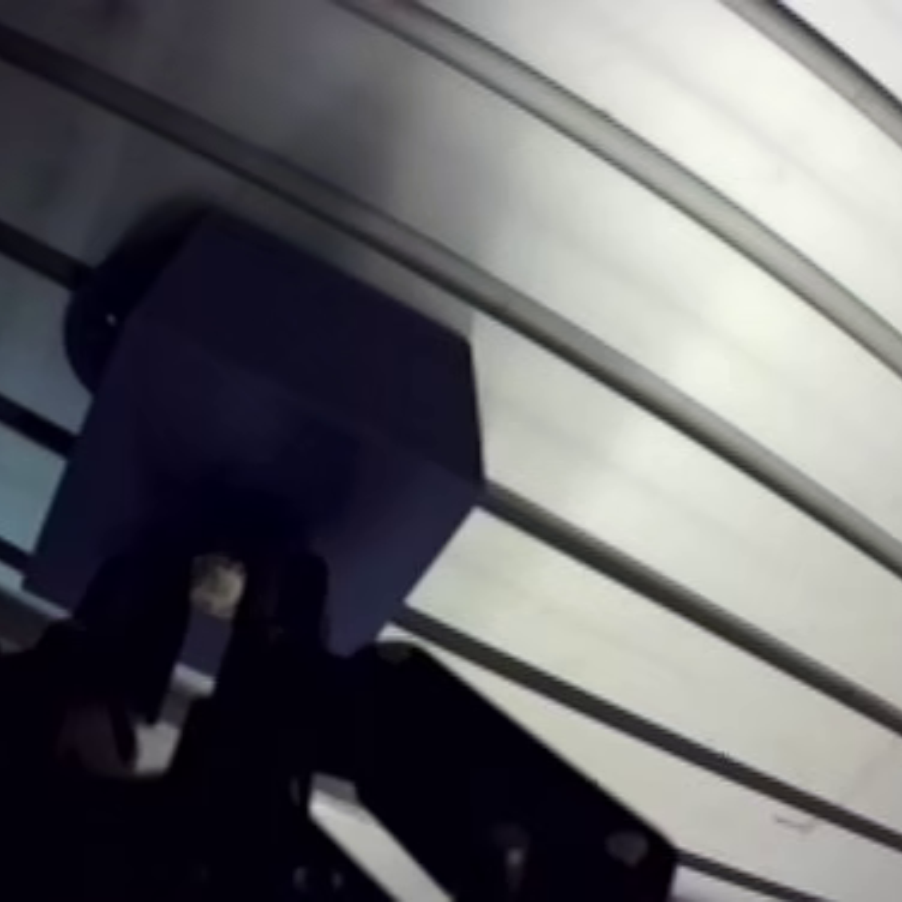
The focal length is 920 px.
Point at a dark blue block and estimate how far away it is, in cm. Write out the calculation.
Pixel: (284, 413)
Endpoints: (96, 392), (453, 533)
Size in the image = sqrt((453 - 96)^2 + (533 - 392)^2) = 384 px
Actual size: about 7.3 cm
Depth = focal length * actual size / size in the image = 920 * 7.3 / 384 = 17.5 cm
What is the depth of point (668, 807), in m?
0.319
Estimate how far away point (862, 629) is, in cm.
27.2
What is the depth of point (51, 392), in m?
0.252
